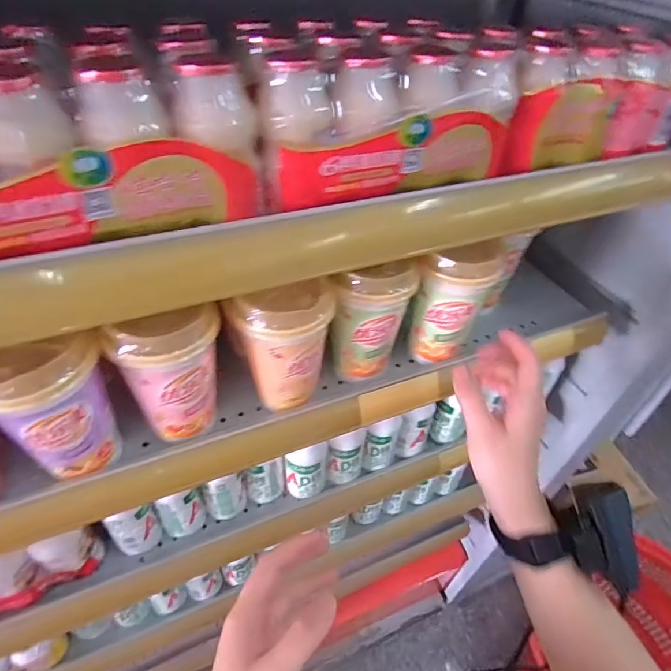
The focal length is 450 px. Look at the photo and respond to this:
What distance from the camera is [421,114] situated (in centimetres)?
26.6

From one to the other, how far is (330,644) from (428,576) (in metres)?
0.306

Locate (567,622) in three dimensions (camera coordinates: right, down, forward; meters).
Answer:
(0.173, 0.214, 0.334)

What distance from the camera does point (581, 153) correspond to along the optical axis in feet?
1.136

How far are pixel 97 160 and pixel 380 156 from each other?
15.5cm

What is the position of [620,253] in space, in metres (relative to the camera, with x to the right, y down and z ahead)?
(0.355, -0.102, 0.562)

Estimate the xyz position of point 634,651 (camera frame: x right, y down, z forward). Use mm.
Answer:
(219, 232, 328)

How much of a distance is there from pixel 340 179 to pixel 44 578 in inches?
19.40

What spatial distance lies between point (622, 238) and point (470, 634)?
3.906 ft

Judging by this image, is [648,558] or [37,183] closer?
[37,183]

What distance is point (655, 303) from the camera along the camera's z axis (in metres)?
0.533

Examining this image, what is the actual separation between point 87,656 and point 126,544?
27.7cm

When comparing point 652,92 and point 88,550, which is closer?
point 652,92

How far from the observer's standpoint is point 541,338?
524mm

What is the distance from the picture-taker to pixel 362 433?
0.538m

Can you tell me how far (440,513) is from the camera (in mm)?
723

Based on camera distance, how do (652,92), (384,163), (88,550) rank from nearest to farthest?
(384,163) < (652,92) < (88,550)

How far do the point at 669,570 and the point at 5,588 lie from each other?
55.50 inches

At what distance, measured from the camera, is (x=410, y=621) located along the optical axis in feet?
3.851

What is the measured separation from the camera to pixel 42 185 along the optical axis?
0.698 ft

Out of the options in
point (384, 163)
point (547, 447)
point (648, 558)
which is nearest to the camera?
point (384, 163)

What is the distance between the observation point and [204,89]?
8.89 inches

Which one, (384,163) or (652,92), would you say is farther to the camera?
(652,92)
